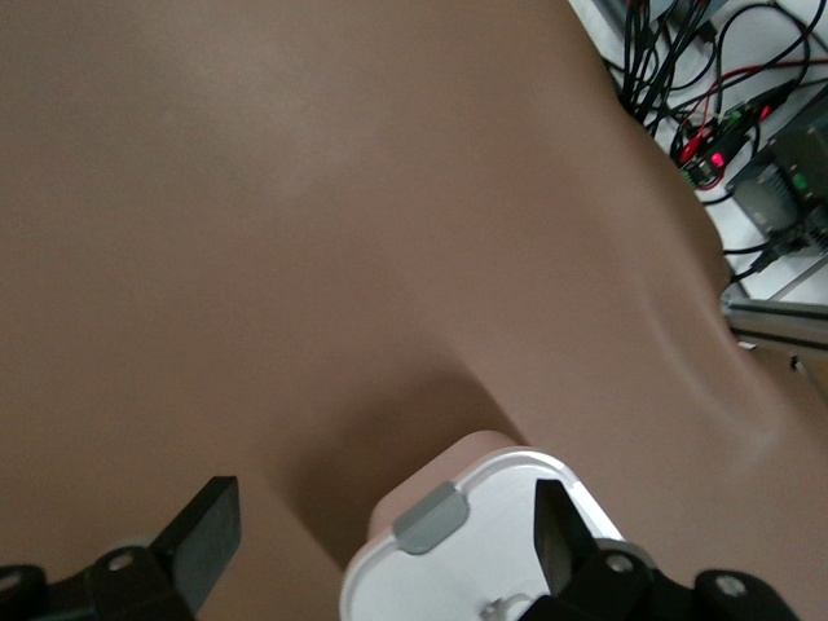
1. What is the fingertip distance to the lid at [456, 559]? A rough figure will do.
approx. 30 centimeters
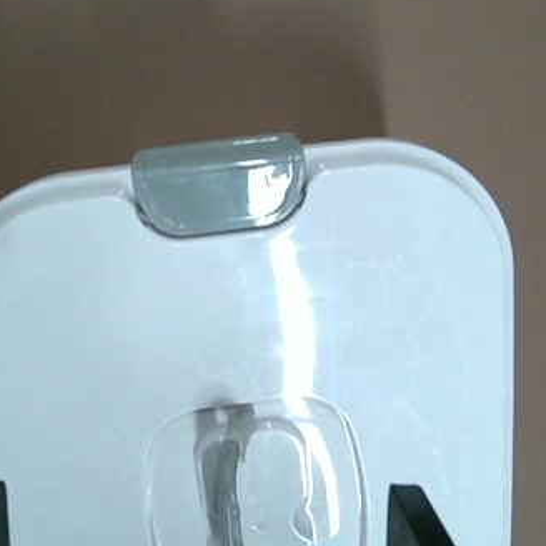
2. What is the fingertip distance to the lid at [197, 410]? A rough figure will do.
approx. 11 centimeters
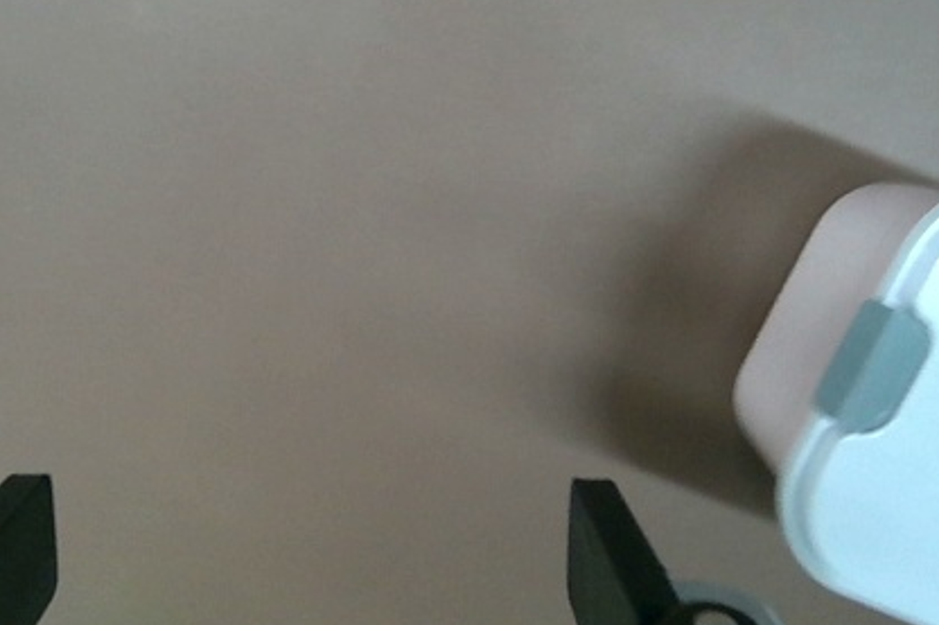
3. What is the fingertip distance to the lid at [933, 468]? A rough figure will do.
approx. 42 centimeters
